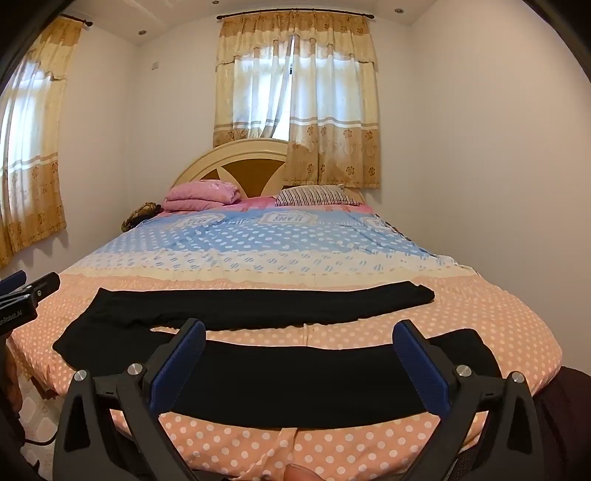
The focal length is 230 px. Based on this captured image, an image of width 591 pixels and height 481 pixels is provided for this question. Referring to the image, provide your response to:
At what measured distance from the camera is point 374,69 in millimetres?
1539

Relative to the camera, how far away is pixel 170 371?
0.068 meters

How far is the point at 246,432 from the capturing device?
0.701 feet

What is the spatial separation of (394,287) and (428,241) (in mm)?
1796

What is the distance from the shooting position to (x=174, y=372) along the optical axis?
0.234ft

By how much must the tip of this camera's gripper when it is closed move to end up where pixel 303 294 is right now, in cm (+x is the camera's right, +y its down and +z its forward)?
(1.3, 5.2, 37.3)

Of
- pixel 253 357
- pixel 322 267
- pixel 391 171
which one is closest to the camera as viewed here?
pixel 253 357

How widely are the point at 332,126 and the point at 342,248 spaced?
56.34 inches

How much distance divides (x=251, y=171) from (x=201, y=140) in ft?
2.032

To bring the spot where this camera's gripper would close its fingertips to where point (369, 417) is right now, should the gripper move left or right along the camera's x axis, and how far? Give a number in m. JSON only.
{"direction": "right", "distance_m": 0.087}

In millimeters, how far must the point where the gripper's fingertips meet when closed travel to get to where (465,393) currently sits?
98

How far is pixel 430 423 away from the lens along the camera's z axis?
0.589 ft

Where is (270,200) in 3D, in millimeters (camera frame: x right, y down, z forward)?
(-218, -441, 1790)

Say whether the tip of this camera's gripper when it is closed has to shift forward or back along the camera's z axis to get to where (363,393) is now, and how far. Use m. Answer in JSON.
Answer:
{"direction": "forward", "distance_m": 0.115}

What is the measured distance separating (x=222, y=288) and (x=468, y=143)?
1.725m

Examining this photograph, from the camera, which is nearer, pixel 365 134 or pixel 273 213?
pixel 273 213

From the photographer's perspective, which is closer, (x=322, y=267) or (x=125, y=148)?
(x=322, y=267)

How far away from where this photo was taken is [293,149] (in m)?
1.791

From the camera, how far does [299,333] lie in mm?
373

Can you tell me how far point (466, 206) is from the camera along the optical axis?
4.266 feet

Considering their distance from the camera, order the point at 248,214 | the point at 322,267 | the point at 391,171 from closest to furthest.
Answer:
the point at 322,267, the point at 248,214, the point at 391,171

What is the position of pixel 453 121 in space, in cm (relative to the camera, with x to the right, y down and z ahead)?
(120.8, -103.0, 121.8)

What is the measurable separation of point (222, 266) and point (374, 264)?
1.502 ft

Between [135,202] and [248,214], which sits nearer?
[248,214]

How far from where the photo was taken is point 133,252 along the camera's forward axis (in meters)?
0.791

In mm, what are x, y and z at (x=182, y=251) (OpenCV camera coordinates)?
(-441, -14, 794)

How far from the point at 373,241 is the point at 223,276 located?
577 millimetres
